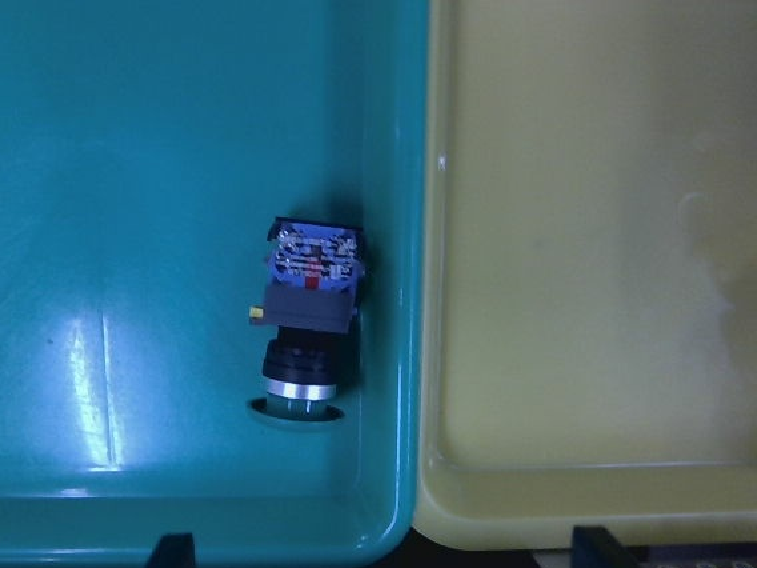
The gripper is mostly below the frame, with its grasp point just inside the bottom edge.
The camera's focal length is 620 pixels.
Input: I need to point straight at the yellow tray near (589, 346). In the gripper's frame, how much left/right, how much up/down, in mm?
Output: To line the gripper up with the yellow tray near (589, 346) in its own frame, it should move 98 millimetres right and 35 millimetres up.
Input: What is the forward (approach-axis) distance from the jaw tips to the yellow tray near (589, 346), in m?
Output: In the pointing direction, the distance still to close between the jaws and the yellow tray near (589, 346) is 0.110 metres.
